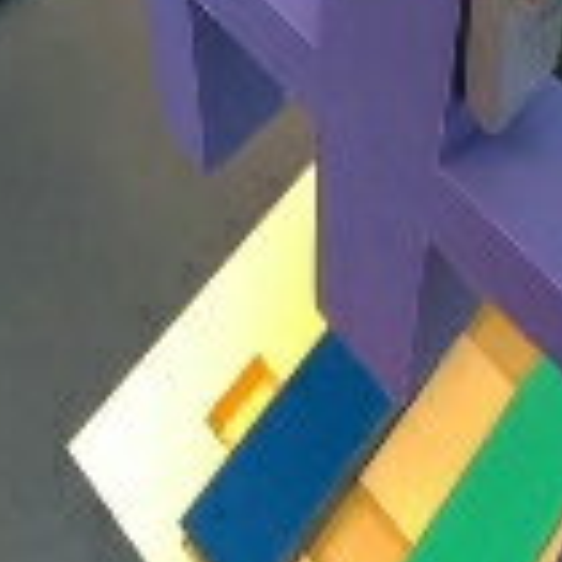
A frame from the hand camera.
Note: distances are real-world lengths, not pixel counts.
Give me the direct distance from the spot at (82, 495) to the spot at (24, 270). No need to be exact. 101 millimetres
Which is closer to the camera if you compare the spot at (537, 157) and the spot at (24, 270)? the spot at (537, 157)
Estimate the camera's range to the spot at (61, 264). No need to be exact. 468 millimetres
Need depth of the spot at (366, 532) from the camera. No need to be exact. 381 millimetres
